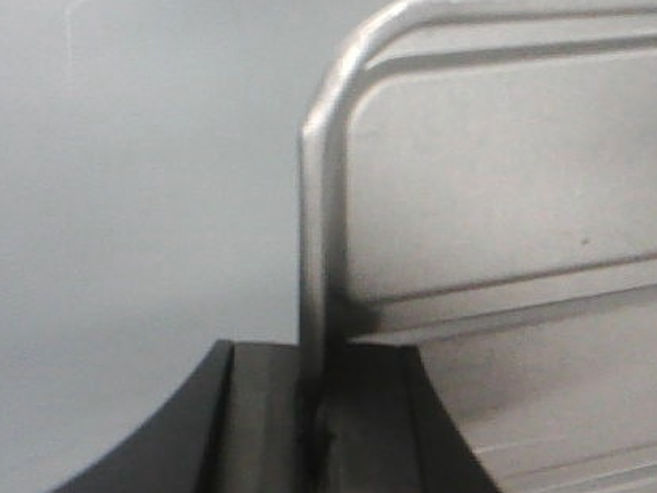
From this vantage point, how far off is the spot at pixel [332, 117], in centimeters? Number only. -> 11.4
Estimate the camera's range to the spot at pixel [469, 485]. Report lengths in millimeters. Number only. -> 85
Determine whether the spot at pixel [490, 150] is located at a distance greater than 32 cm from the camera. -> No.
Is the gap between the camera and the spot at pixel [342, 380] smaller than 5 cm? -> No.
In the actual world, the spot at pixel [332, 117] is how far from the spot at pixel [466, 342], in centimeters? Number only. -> 5.2
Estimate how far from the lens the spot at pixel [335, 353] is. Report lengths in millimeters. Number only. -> 112
